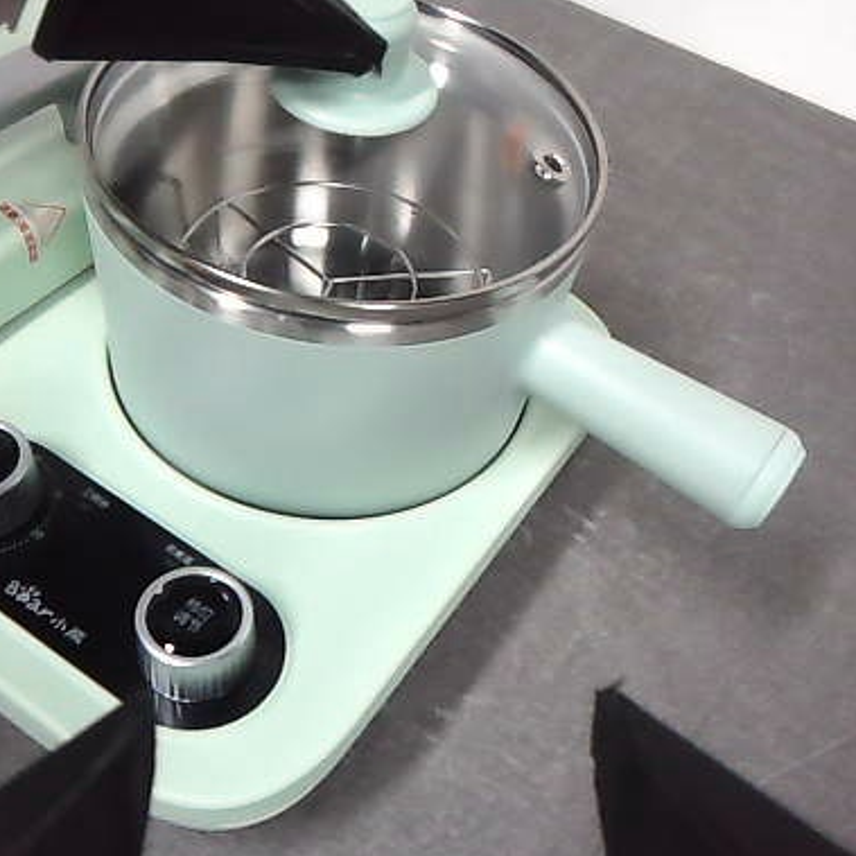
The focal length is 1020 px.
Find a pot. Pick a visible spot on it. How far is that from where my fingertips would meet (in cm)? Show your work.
Where the fingertips would meet: at (380, 726), depth ≈ 12.3 cm
Pot: at (346, 344), depth ≈ 27.1 cm
Forward = object depth - fingertip depth = 27.1 - 12.3 = 14.8 cm
Right of the fingertips ≈ -0.8 cm
Down from the fingertips ≈ -6.7 cm
Straight-line distance = √(forward² + right² + down²) = √(14.8² + (-0.8)² + (-6.7)²) = 16.3 cm
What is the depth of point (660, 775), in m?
0.10
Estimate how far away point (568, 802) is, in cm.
34.2
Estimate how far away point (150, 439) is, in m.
0.34
